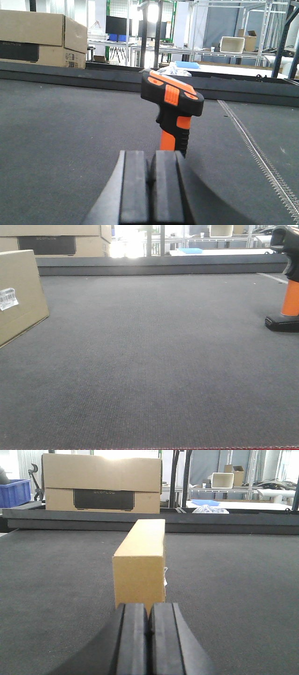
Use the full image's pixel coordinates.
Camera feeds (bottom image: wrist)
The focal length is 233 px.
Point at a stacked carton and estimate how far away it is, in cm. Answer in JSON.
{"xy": [102, 483], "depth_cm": 95.2}
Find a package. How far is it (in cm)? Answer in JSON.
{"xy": [140, 563], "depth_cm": 25.5}
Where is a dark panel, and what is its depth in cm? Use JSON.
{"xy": [103, 499], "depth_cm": 97.2}
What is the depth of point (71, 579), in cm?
53.6
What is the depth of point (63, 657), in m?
0.31
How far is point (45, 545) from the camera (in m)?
0.79
